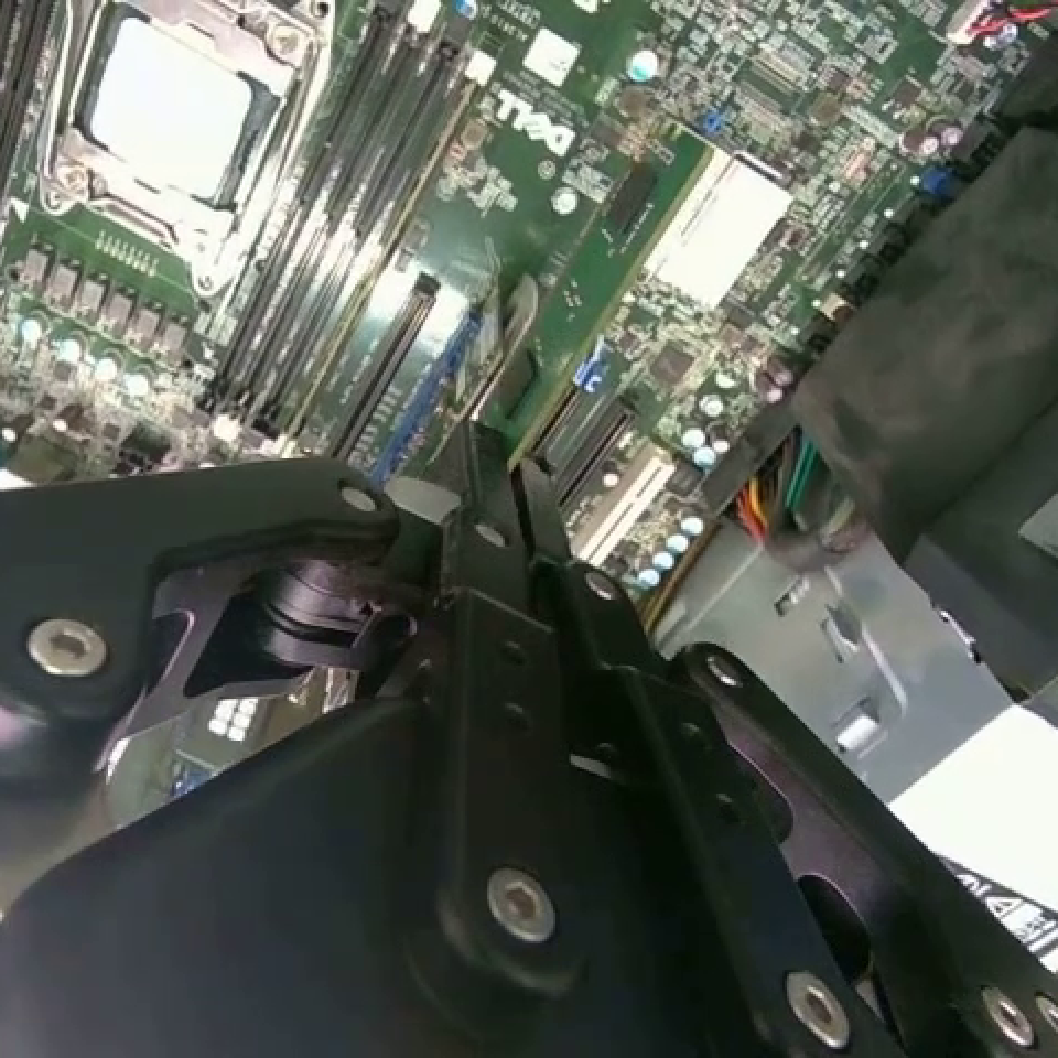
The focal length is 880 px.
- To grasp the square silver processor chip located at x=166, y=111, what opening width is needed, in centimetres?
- 4.5 centimetres
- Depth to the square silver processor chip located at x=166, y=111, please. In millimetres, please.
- 268 millimetres
